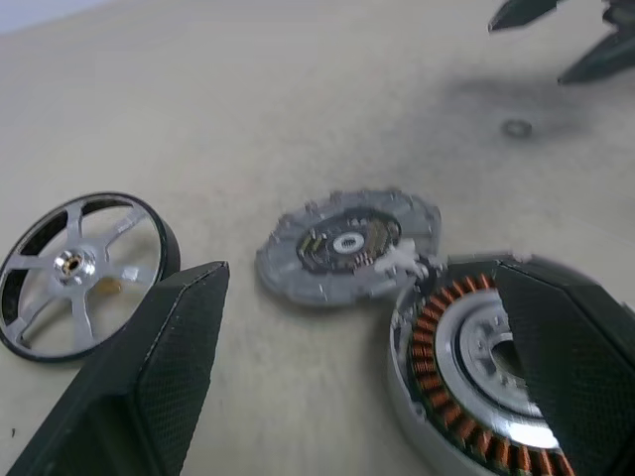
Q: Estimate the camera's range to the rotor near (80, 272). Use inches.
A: 6.8
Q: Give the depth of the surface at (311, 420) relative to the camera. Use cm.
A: 14.2
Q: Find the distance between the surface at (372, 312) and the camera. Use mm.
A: 171
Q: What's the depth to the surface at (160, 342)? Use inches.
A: 2.5
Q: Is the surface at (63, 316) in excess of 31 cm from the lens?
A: No
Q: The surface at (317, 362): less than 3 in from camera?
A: No
